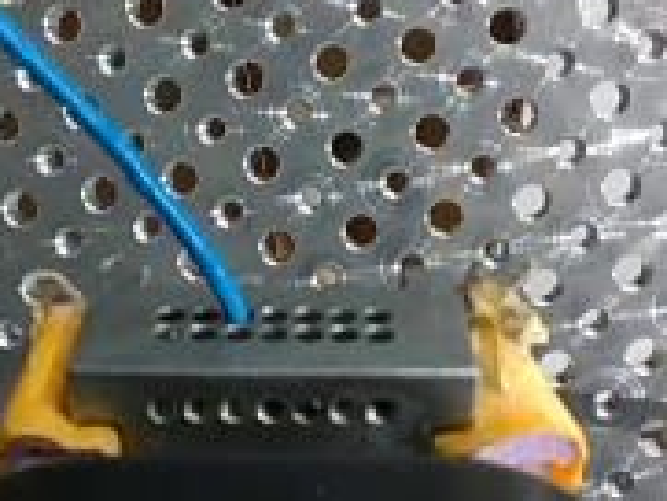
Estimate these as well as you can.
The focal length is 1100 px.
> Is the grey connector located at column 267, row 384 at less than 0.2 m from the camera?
Yes
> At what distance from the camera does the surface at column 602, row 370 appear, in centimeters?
It's roughly 26.5 cm from the lens.
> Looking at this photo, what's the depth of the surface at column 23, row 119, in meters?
Its depth is about 0.259 m.
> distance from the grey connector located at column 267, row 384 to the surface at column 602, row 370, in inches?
Roughly 6.3 in in a straight line.
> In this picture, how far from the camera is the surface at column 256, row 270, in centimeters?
Somewhere near 26.4 cm.
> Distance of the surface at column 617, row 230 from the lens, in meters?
0.259 m from the camera.
